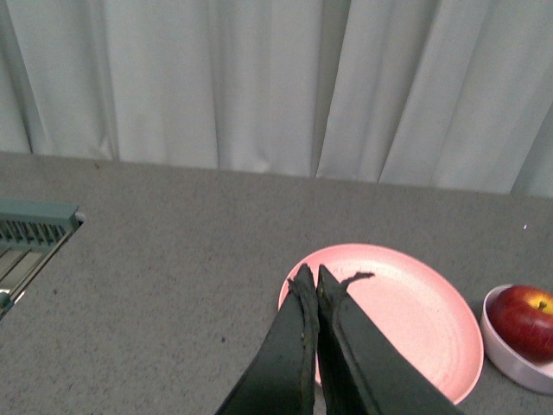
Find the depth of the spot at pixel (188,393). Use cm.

33.8 cm

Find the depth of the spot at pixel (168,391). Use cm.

34.0 cm

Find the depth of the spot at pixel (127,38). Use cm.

57.5 cm

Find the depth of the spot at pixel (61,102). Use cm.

64.8 cm

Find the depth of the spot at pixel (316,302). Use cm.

8.4 cm

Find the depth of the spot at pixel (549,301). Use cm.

36.8 cm

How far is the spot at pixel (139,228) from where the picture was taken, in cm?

54.3 cm

